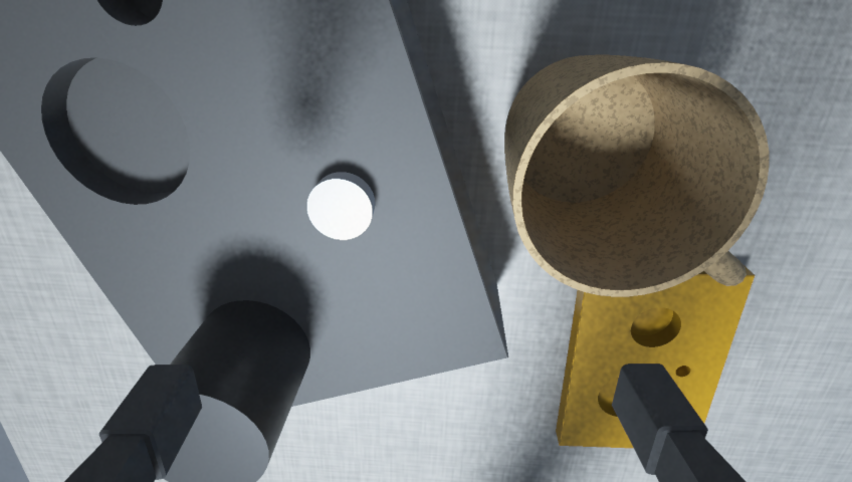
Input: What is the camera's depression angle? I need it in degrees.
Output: approximately 64 degrees
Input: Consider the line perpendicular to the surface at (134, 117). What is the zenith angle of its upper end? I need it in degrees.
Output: approximately 0 degrees
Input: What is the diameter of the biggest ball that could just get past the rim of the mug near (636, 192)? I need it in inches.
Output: approximately 3 inches
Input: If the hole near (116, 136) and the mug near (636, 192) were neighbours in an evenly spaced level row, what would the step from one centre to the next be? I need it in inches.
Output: approximately 7 inches
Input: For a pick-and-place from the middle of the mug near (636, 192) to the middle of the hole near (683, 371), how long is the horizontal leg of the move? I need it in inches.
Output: approximately 5 inches
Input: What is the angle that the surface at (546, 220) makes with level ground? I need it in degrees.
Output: approximately 86 degrees
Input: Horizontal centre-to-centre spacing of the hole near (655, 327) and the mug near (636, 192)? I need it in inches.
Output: approximately 4 inches
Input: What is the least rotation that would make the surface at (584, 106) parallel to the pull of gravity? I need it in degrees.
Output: approximately 90 degrees
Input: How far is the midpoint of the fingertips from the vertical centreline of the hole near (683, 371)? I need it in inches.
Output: approximately 6 inches
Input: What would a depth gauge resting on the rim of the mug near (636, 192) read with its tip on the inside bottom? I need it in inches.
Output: approximately 3 inches
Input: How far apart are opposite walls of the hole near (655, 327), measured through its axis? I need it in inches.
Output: approximately 1 inch
